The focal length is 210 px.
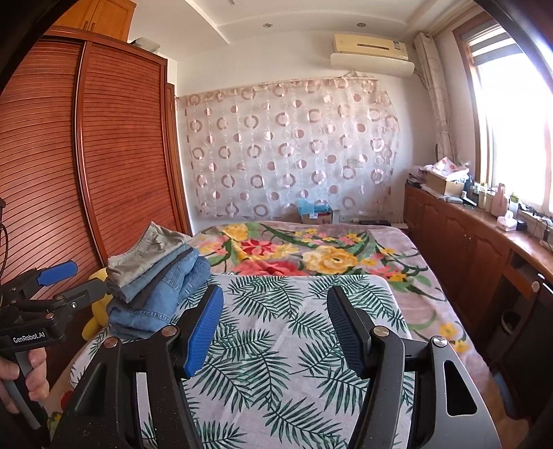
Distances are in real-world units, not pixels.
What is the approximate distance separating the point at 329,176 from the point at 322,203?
0.282 m

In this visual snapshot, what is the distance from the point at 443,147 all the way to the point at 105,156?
8.049 feet

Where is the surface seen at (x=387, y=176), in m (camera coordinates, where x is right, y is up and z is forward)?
(1.099, 0.589, 1.820)

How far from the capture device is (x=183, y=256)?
1.730 ft

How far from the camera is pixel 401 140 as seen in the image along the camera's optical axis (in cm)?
168.5

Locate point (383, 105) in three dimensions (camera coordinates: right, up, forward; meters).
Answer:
(1.059, 1.270, 1.593)

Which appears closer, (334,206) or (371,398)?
(371,398)

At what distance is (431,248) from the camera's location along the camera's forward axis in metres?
1.381

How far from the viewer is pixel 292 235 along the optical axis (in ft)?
4.512

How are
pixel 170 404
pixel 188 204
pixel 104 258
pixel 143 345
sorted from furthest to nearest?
1. pixel 188 204
2. pixel 104 258
3. pixel 143 345
4. pixel 170 404

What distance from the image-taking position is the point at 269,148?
1.985 m

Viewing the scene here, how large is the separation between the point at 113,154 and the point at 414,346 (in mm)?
1245

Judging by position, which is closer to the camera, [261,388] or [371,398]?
[371,398]

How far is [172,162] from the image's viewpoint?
1.322 m

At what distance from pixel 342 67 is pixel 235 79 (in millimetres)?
1105

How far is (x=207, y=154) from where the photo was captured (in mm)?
2106

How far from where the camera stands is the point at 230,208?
2.291m

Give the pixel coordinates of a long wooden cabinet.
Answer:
(466, 249)

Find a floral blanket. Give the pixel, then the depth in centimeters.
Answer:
(311, 251), 114.7 centimeters
